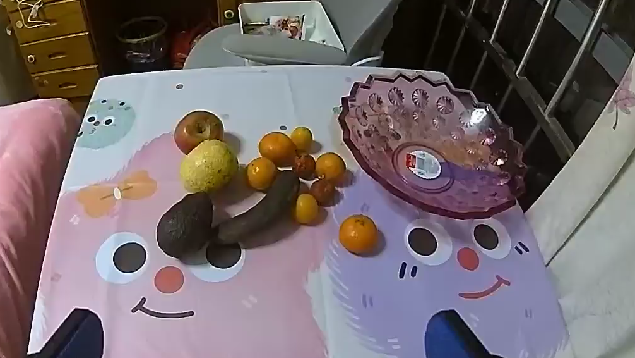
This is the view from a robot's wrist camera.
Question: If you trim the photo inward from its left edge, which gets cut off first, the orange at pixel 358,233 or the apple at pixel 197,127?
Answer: the apple

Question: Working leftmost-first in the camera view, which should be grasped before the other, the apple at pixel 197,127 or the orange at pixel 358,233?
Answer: the apple

